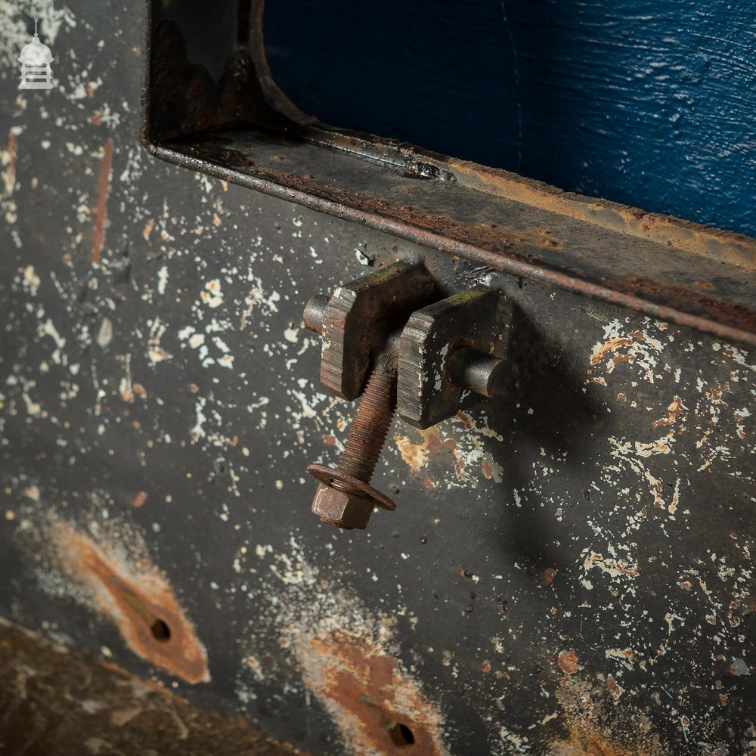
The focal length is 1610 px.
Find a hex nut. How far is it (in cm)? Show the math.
Location: (342, 508)
Endpoints: (314, 498), (370, 518)
Apparent size = sqrt((370 - 314)^2 + (518 - 498)^2) = 59 px
Real size: about 2.0 cm
Distance from the camera = focal length * real size / apparent size = 1610 * 2.0 / 59 = 54.6 cm
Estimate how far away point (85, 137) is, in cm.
64.3
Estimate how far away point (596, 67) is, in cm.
56.1
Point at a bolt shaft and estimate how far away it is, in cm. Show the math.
Location: (371, 422)
Endpoints: (354, 477), (389, 359)
Apparent size = sqrt((389 - 354)^2 + (477 - 359)^2) = 123 px
Real size: about 4.2 cm
Distance from the camera = focal length * real size / apparent size = 1610 * 4.2 / 123 = 55.0 cm
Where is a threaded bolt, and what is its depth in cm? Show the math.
Location: (360, 454)
Endpoints: (337, 524), (391, 354)
Apparent size = sqrt((391 - 337)^2 + (524 - 354)^2) = 178 px
Real size: about 6.1 cm
Distance from the camera = focal length * real size / apparent size = 1610 * 6.1 / 178 = 55.2 cm
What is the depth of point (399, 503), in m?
0.611
